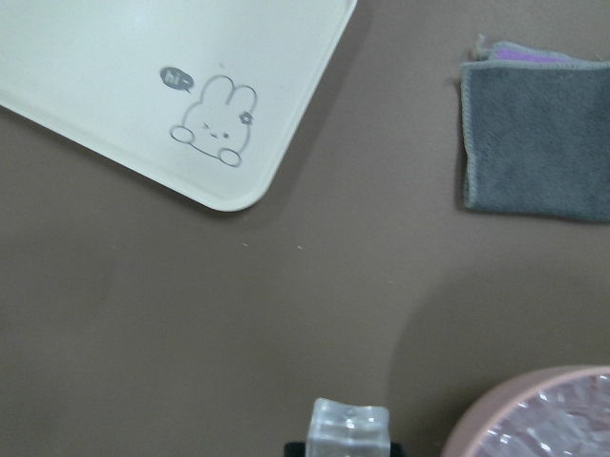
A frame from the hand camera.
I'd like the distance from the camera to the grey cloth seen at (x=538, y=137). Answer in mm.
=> The camera is 335 mm from the grey cloth seen at (x=538, y=137).
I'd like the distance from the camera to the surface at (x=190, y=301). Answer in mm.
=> The camera is 338 mm from the surface at (x=190, y=301).
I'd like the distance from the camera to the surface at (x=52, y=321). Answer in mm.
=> The camera is 337 mm from the surface at (x=52, y=321).
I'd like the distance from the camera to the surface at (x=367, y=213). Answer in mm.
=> The camera is 341 mm from the surface at (x=367, y=213).
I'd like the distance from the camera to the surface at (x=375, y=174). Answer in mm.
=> The camera is 343 mm from the surface at (x=375, y=174).
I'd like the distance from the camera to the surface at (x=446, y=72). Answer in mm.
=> The camera is 347 mm from the surface at (x=446, y=72).
